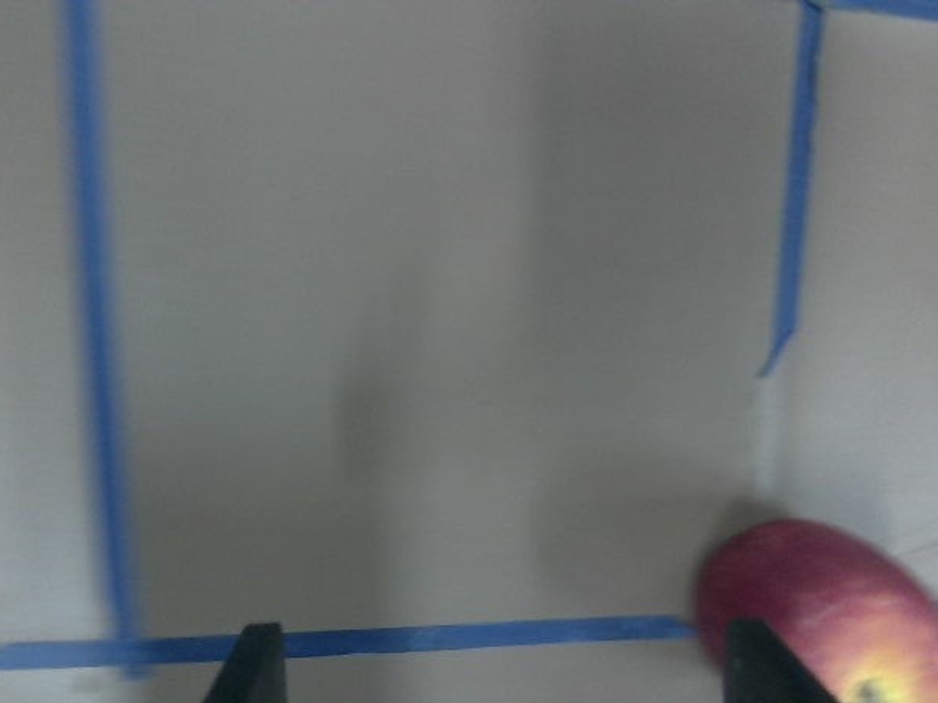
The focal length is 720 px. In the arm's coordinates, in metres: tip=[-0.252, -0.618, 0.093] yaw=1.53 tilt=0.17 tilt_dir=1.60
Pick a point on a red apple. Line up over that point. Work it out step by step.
Red apple: pixel (846, 608)
Going straight down, the gripper lands at: (431, 506)
Gap right in the picture ≈ 0.120 m
Gap up in the picture ≈ -0.023 m
Picture right, in the arm's axes = (cos(yaw), sin(yaw)) = (cos(1.53), sin(1.53)) = (0.041, 0.999)
Picture up, in the arm's axes = (-sin(yaw), cos(yaw)) = (-0.999, 0.041)
Move = gap right · picture right + gap up · picture up = 0.120 · (0.041, 0.999) + (-0.023) · (-0.999, 0.041) = (0.028, 0.119) m
New position = tip + move = (-0.252, -0.618) + (0.028, 0.119) = (-0.224, -0.499) m
Distance to move = √(0.028² + 0.119²) = 0.122 m
Lined up before the move (within 0.02 m)? 0.122 ≥ 0.02, so no
